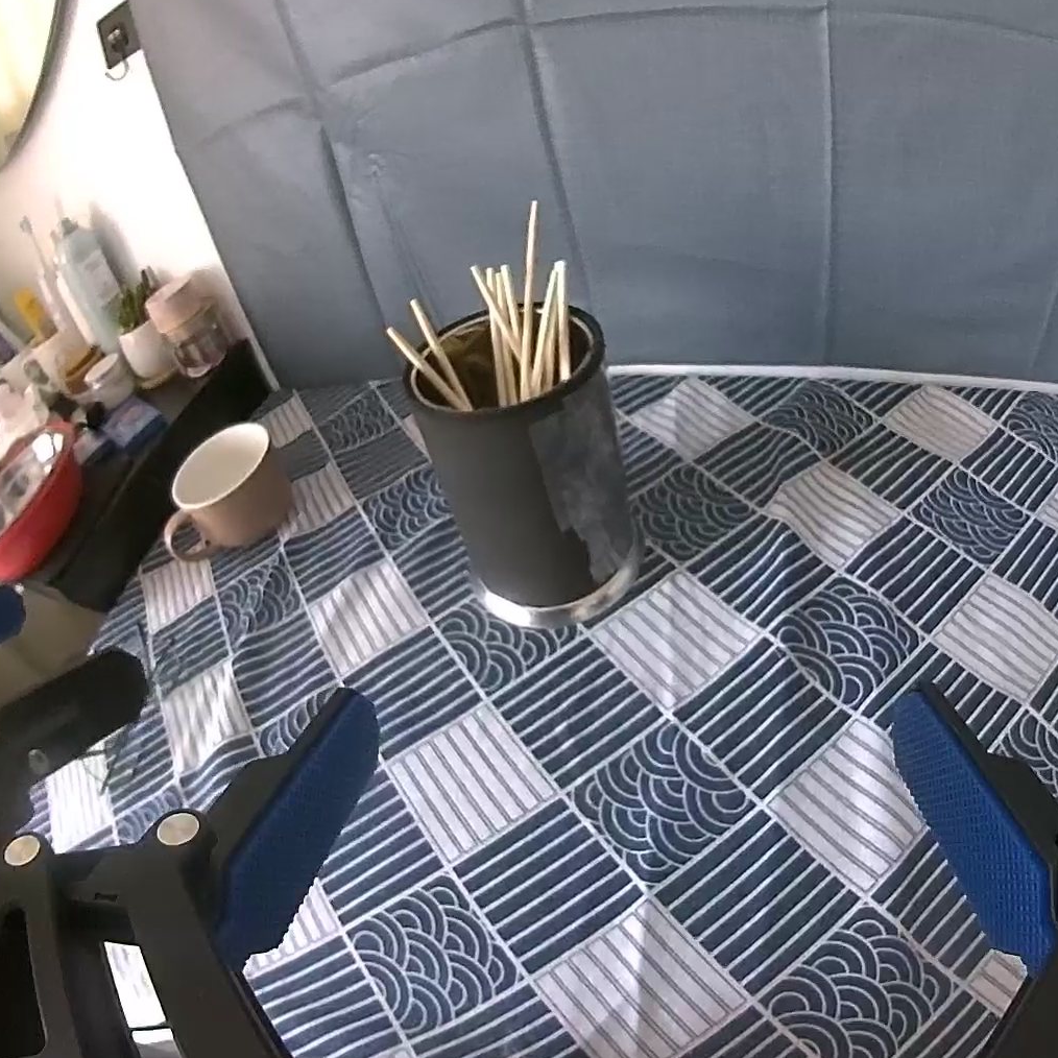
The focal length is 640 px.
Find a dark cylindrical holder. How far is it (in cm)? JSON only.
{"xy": [533, 485], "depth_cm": 32.4}
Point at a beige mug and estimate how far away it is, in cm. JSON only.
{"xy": [249, 504], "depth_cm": 44.9}
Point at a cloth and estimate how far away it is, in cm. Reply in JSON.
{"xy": [638, 871], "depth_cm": 28.7}
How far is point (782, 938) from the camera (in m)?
0.25
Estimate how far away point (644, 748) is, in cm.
33.6
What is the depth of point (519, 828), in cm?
30.9
